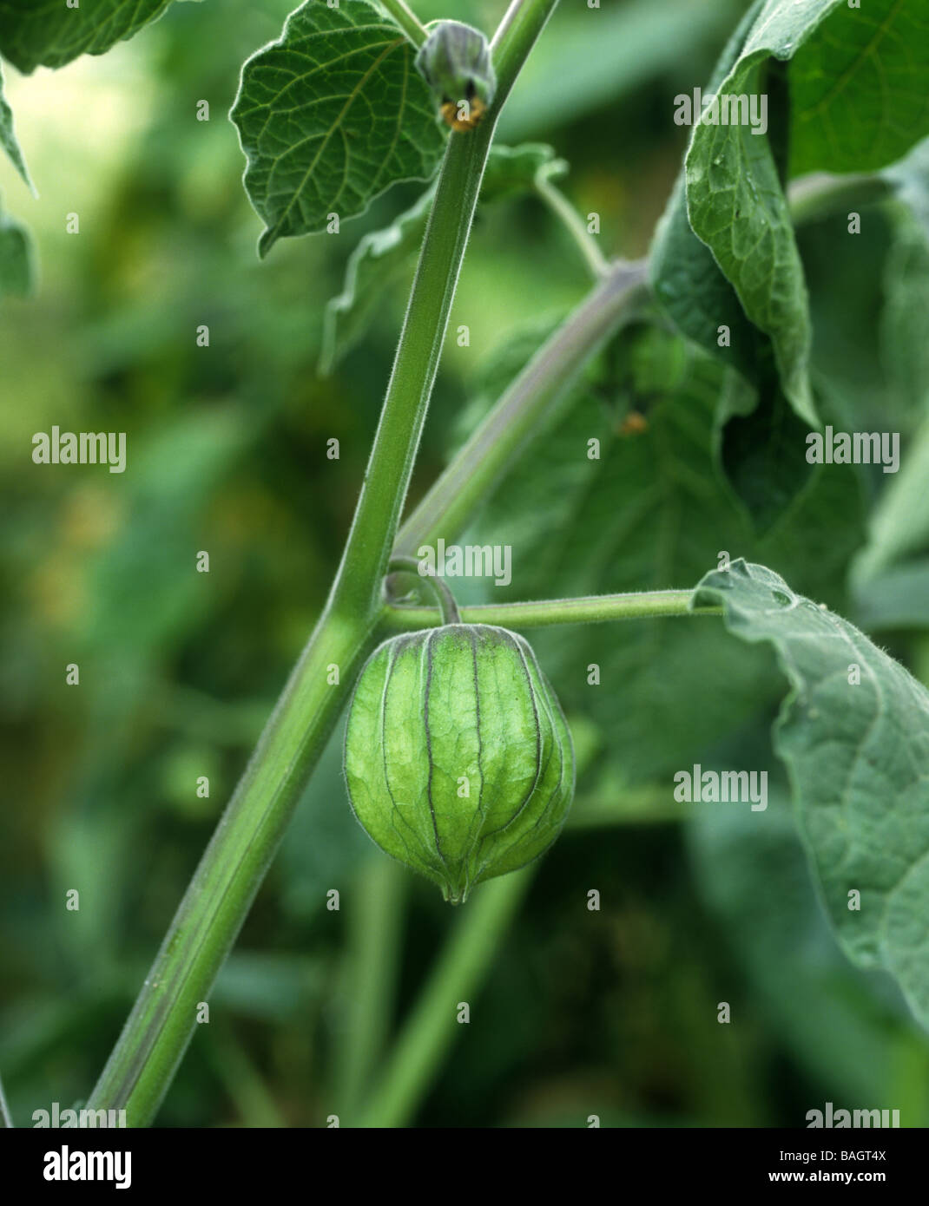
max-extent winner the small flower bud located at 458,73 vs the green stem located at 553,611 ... green stem
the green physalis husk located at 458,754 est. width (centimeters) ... 3.2
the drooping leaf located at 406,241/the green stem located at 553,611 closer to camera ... green stem
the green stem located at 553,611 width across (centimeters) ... 0.3
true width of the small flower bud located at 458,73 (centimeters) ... 0.8
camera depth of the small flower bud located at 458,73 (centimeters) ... 24.7
